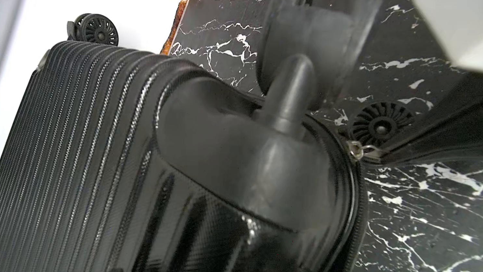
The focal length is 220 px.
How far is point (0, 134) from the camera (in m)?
0.370
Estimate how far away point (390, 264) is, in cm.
19.7
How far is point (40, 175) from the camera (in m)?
0.167
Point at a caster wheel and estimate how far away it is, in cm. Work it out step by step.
Pixel: (96, 28)
Endpoints: (78, 25), (116, 31)
Apparent size = sqrt((116 - 78)^2 + (31 - 25)^2) = 38 px
True size: about 6.8 cm
Distance from the camera = focal length * true size / apparent size = 220 * 6.8 / 38 = 39.4 cm
